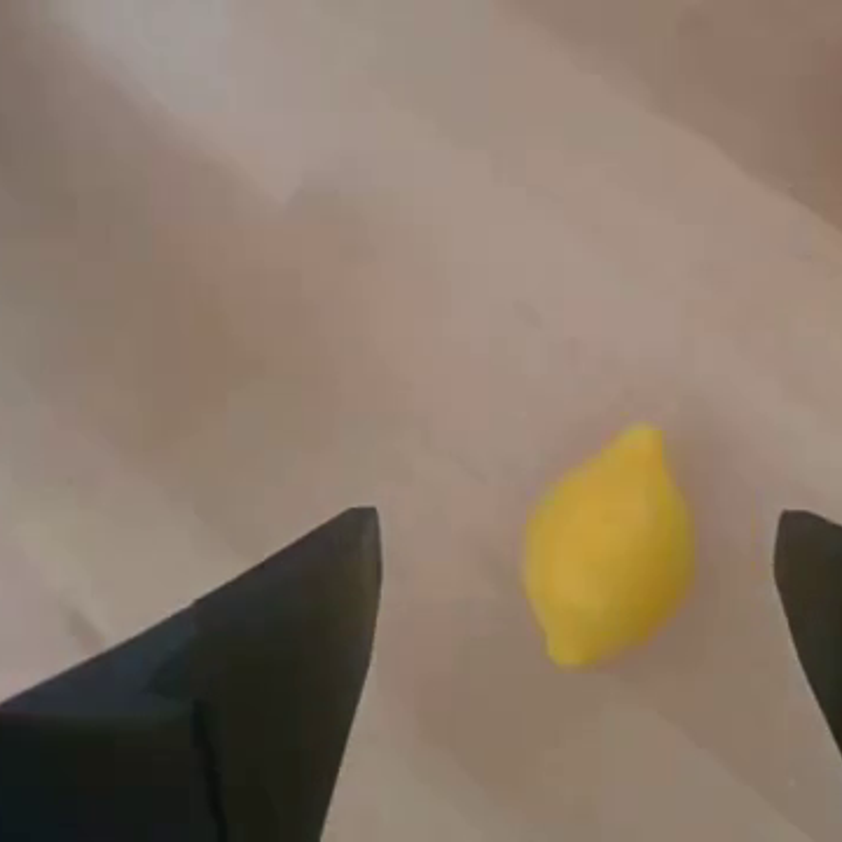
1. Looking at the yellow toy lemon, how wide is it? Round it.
4 cm
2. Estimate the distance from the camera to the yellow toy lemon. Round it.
18 cm
